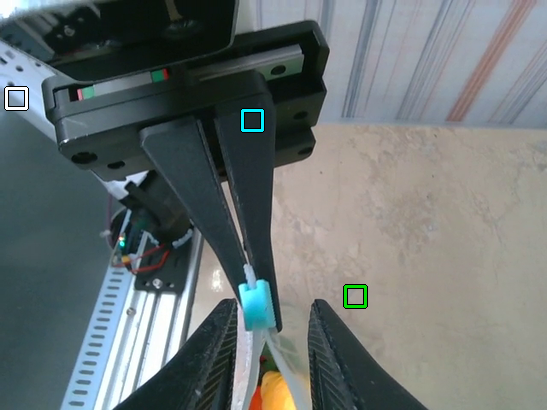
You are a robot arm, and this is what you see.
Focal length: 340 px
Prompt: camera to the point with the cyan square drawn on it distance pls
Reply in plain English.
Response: Its depth is about 11.3 cm.

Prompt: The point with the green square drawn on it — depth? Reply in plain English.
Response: It's about 46.9 cm away.

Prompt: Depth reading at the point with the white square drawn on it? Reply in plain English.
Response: Estimated at 32.7 cm.

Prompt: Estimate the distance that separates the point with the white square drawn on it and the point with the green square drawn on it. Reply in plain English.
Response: Best guess: 45.7 cm.

